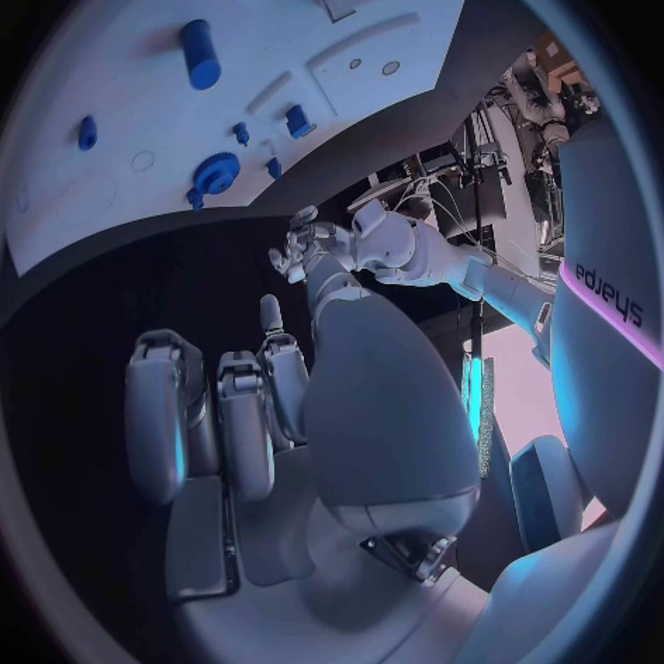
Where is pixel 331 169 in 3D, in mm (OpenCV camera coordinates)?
(1, -318, 400)

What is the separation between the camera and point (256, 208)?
40.1 cm

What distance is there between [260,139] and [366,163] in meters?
0.382

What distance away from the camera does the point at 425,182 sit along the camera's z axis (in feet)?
3.384

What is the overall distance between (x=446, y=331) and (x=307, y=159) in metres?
2.430

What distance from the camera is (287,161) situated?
0.266 metres

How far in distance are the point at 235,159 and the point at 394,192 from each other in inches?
64.37

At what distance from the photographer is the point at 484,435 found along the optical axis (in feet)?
1.640

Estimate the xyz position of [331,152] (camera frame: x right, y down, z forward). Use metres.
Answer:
(0.001, -0.286, 0.315)

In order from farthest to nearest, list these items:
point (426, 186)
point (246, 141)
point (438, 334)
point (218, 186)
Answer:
point (438, 334)
point (426, 186)
point (218, 186)
point (246, 141)

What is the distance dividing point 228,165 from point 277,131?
0.070 metres

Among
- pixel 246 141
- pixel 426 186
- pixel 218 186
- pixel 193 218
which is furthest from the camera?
pixel 426 186

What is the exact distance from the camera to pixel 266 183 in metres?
0.304

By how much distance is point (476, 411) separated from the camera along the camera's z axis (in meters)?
0.539

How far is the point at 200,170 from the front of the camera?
0.158m

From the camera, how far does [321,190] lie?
53.0cm

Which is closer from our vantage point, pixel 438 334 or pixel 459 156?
pixel 459 156

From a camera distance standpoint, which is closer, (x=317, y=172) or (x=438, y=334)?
(x=317, y=172)

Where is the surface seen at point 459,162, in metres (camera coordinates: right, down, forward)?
(0.545, -0.574, 0.578)

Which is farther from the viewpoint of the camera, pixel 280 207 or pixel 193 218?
pixel 280 207

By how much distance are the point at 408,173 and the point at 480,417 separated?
61.35 inches

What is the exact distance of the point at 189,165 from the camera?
142 mm
